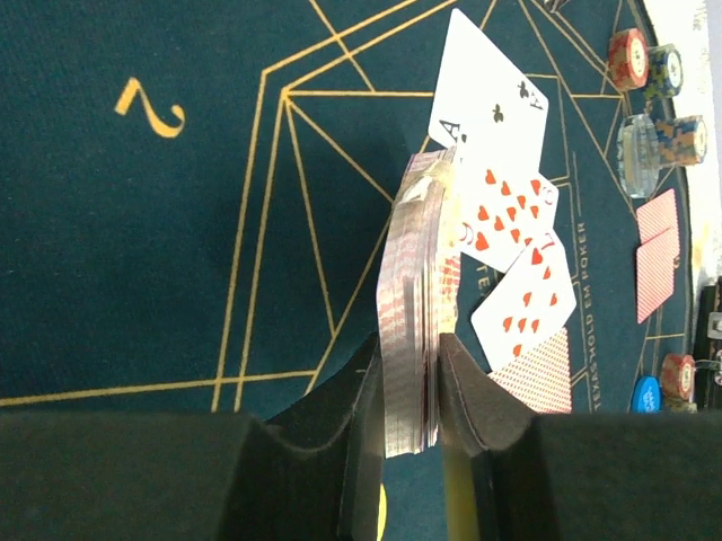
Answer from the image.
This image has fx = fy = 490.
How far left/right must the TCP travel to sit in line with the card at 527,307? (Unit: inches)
right: 2.3 in
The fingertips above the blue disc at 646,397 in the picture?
yes
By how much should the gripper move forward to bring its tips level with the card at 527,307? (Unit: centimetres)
7.5 cm
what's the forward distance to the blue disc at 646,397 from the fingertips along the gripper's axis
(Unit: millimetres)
97 mm
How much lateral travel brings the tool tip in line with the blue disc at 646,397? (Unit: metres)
right: 0.187 m
